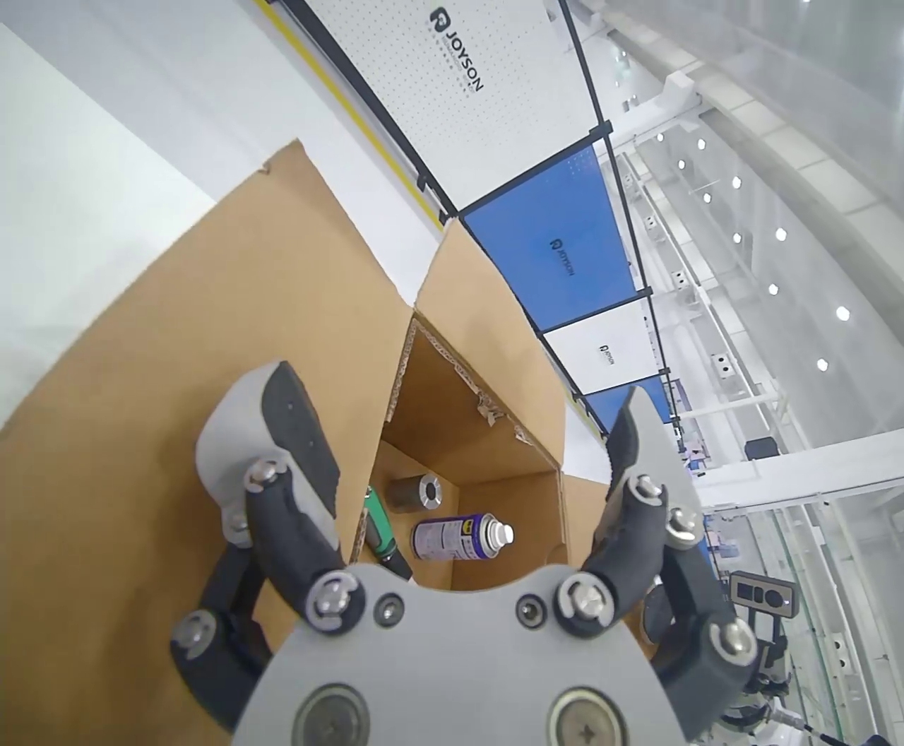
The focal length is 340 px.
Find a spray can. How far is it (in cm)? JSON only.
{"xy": [462, 537], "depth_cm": 34.8}
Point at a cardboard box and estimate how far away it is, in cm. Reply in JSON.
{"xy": [102, 610], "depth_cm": 8.2}
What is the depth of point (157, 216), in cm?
25.8
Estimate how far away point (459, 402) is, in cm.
32.6
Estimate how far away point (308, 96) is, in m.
1.508
